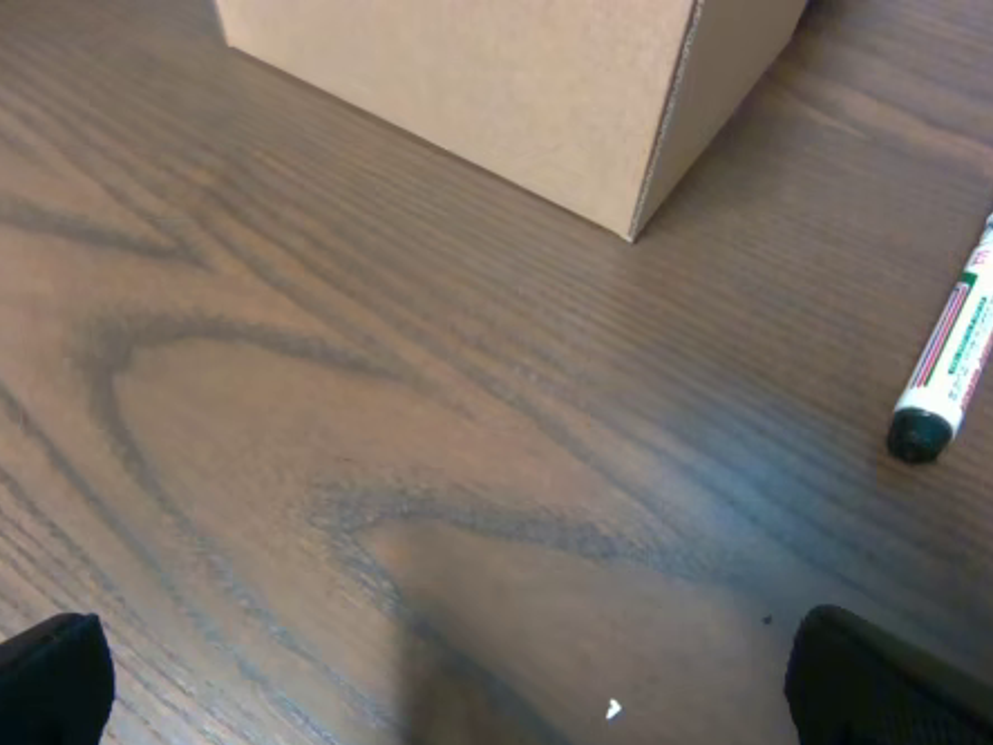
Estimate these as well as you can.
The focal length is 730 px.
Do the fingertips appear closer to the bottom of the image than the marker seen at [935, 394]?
yes
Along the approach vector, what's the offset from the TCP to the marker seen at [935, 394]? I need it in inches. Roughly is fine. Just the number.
4
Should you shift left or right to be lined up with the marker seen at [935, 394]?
right
